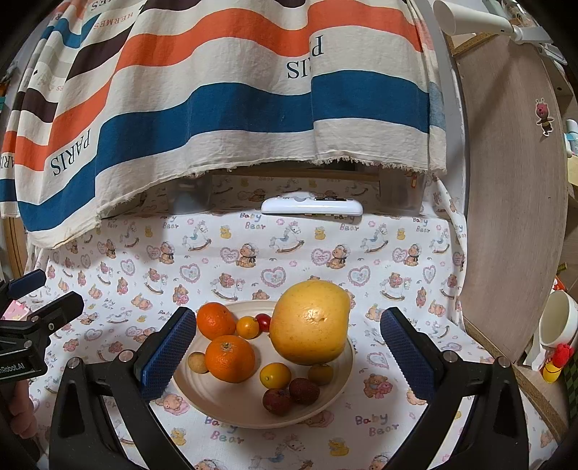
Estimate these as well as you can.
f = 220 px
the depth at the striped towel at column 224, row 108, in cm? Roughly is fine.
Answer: I'd say 22 centimetres.
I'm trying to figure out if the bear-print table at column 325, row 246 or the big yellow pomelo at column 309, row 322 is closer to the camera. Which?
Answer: The closer one is the big yellow pomelo.
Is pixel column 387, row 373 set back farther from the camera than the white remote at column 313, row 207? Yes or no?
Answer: No
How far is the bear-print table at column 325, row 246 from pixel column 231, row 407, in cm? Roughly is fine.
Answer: The distance is about 24 centimetres.
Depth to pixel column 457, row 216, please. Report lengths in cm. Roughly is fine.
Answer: 29 centimetres or so.
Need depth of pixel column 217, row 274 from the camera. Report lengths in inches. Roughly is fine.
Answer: It's about 13 inches away.
